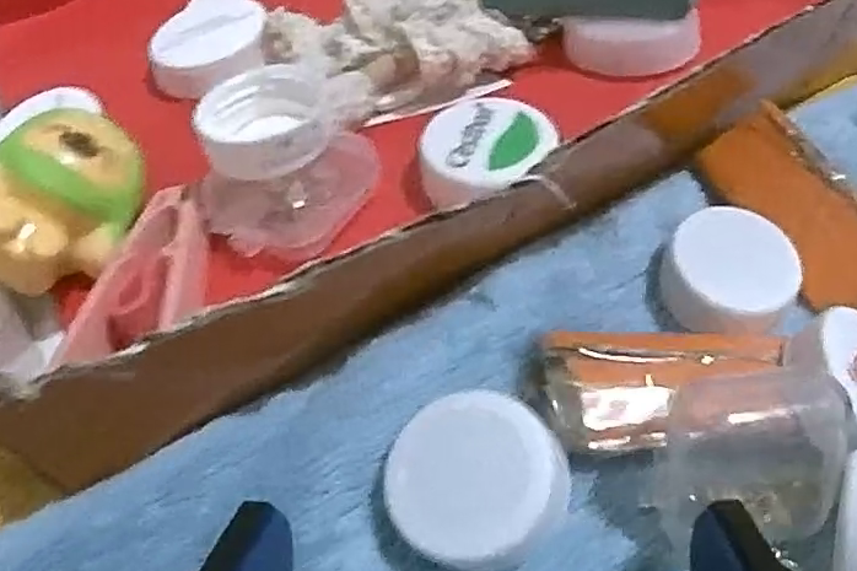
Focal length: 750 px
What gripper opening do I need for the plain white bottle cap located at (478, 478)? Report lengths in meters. 0.031 m
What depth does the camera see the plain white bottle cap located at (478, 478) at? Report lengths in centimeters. 12.5 cm
